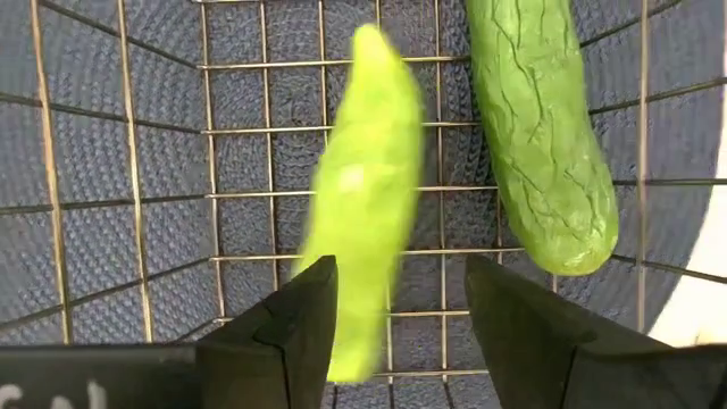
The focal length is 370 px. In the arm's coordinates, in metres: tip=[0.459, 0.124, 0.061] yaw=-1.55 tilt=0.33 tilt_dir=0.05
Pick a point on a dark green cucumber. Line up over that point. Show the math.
Dark green cucumber: pixel (540, 136)
Spot straight below the gripper: (395, 258)
Gap right in the picture ~ 0.050 m
Gap up in the picture ~ 0.044 m
Picture right, in the arm's axes = (cos(yaw), sin(yaw)) = (cos(-1.55), sin(-1.55)) = (0.021, -1.000)
Picture up, in the arm's axes = (-sin(yaw), cos(yaw)) = (1.000, 0.021)
Move = gap right * picture right + gap up * picture up = 0.050 * (0.021, -1.000) + 0.044 * (1.000, 0.021) = (0.045, -0.049) m
Goal = tip + move = (0.459, 0.124) + (0.045, -0.049) = (0.504, 0.075) m
Distance to move = sqrt(0.045**2 + (-0.049)**2) = 0.067 m
Lined up before moving (within 0.02 m)? 0.067 >= 0.02, so no
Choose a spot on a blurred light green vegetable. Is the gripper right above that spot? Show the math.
Blurred light green vegetable: pixel (364, 193)
Spot straight below the gripper: (395, 258)
Gap right in the picture ~ -0.011 m
Gap up in the picture ~ 0.024 m
Picture right, in the arm's axes = (cos(yaw), sin(yaw)) = (cos(-1.55), sin(-1.55)) = (0.021, -1.000)
Picture up, in the arm's axes = (-sin(yaw), cos(yaw)) = (1.000, 0.021)
Move = gap right * picture right + gap up * picture up = -0.011 * (0.021, -1.000) + 0.024 * (1.000, 0.021) = (0.024, 0.012) m
Goal = tip + move = (0.459, 0.124) + (0.024, 0.012) = (0.483, 0.136) m
Distance to move = sqrt(0.024**2 + 0.012**2) = 0.027 m
Lined up (within 0.02 m)? 0.027 >= 0.02, so no
